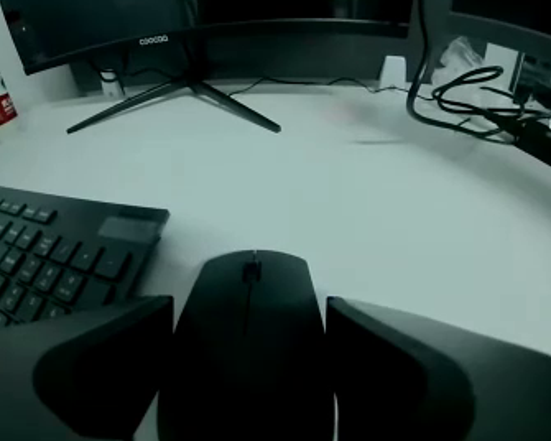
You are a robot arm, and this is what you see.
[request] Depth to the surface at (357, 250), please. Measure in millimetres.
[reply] 156 mm.
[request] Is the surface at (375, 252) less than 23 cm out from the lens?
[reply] Yes.
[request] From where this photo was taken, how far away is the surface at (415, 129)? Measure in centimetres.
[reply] 26.1 cm.
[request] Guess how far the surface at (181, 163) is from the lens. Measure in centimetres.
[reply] 22.2 cm.
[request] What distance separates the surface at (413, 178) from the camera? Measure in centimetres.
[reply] 20.1 cm.
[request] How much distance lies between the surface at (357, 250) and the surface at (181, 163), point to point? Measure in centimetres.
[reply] 17.2 cm.
